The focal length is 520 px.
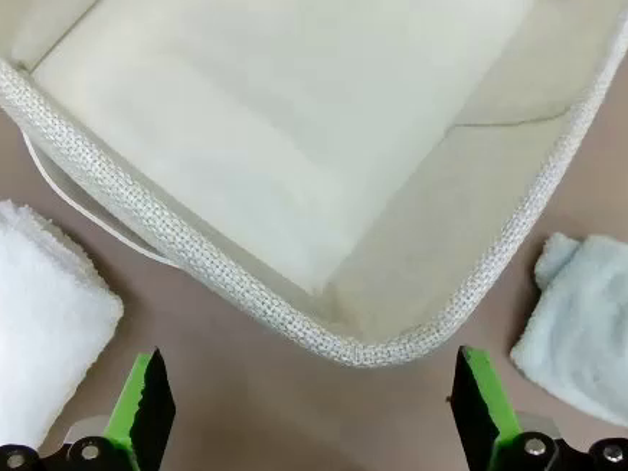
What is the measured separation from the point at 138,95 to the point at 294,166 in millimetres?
88

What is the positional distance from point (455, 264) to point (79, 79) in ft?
0.700

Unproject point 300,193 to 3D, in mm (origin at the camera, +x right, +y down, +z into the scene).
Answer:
(-7, -21, 257)

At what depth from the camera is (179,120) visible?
0.829 feet

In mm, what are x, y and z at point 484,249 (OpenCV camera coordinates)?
(43, 4, 128)

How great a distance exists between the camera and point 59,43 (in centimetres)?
24.8

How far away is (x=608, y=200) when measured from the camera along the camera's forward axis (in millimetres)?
288

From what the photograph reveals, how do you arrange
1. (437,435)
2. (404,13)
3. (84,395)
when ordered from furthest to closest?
(404,13)
(437,435)
(84,395)

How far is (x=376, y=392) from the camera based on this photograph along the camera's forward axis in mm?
253

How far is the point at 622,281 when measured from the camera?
0.762 feet

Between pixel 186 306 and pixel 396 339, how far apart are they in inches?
5.86

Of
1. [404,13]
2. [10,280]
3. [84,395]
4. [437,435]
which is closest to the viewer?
[10,280]

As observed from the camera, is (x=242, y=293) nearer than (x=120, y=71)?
Yes

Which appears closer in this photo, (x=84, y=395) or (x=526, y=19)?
(x=84, y=395)

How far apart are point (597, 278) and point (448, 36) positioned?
157 millimetres

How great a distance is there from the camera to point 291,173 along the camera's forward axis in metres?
0.258

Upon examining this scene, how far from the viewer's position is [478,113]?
0.247 metres

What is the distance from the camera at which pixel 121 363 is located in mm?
237

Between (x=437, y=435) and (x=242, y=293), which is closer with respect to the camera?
(x=242, y=293)

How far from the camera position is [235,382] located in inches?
9.61

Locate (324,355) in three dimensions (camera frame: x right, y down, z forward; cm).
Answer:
(0.2, 2.7, 11.8)

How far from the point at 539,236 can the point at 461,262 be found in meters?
0.166

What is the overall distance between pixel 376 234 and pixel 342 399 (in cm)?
8.3
